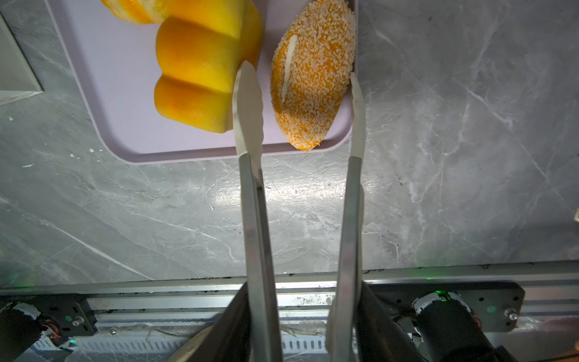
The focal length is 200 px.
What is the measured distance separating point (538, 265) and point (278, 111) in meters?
0.354

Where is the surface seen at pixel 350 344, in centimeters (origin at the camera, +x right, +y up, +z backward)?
(1.5, -5.2, -6.7)

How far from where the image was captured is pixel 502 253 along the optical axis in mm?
246

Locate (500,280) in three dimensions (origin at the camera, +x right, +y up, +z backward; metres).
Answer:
(0.247, -0.125, -0.254)

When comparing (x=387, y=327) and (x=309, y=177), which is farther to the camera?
(x=309, y=177)

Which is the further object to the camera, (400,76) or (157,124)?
(157,124)

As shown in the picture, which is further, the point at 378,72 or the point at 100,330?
the point at 100,330

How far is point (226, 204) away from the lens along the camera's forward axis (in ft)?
0.810

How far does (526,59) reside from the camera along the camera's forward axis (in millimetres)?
182

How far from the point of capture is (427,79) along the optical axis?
192mm

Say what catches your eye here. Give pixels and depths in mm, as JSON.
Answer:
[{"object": "seeded roll", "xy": [310, 74], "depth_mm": 146}, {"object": "segmented loaf", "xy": [197, 71], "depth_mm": 129}, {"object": "lilac tray", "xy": [103, 93], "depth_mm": 211}]

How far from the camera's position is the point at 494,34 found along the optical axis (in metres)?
0.177

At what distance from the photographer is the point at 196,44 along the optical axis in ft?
0.408

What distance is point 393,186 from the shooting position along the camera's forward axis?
22.7 cm

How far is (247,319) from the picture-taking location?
74 millimetres

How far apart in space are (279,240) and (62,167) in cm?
27.4

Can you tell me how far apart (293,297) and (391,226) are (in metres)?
0.163

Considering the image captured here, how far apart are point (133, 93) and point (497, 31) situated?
1.143 ft
